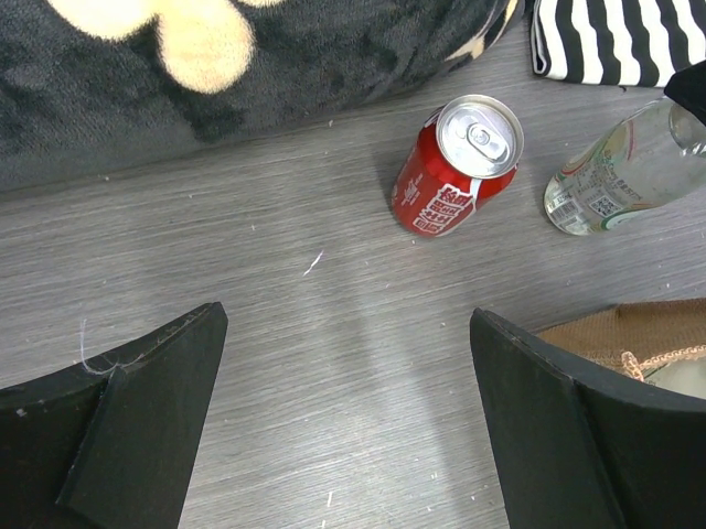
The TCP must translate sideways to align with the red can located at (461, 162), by 6.4 cm to the right.
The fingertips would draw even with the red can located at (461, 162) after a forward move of 12.3 cm.
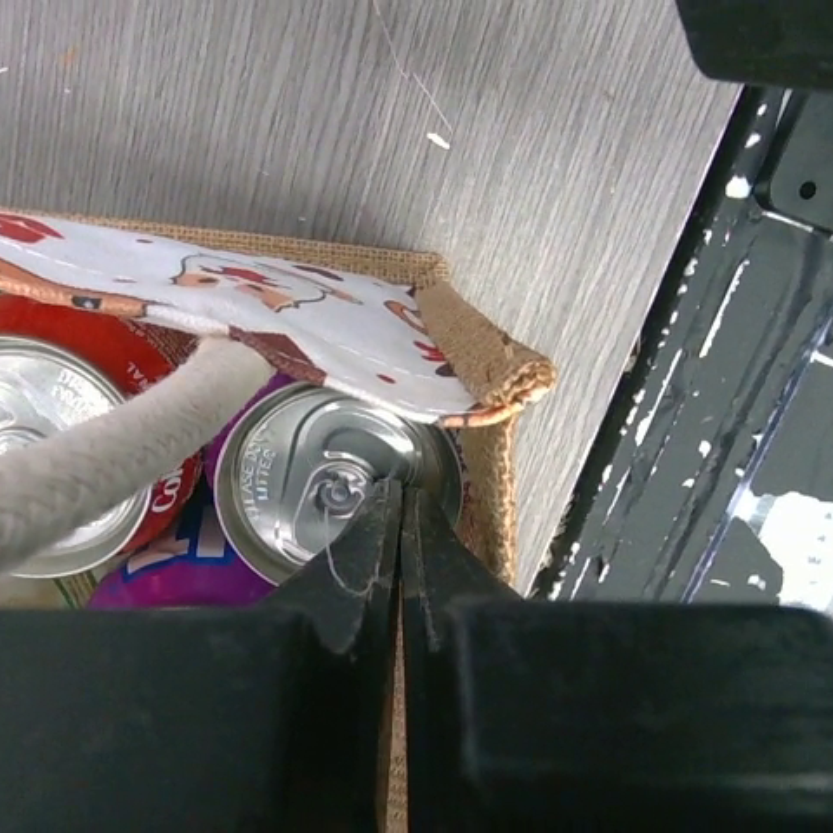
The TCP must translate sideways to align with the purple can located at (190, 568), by 4.7 cm to the left.
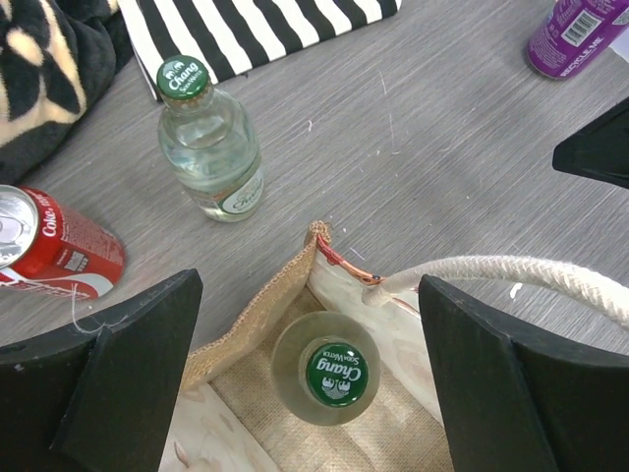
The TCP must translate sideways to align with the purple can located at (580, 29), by 24.4 cm to the right.
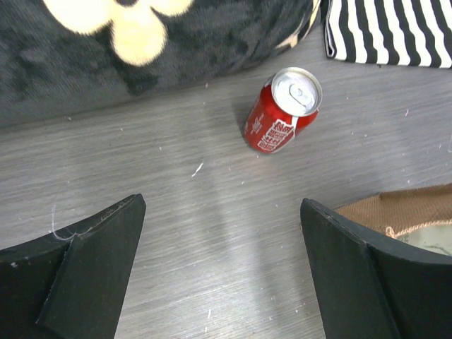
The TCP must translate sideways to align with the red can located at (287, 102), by 6.3 cm to the right.
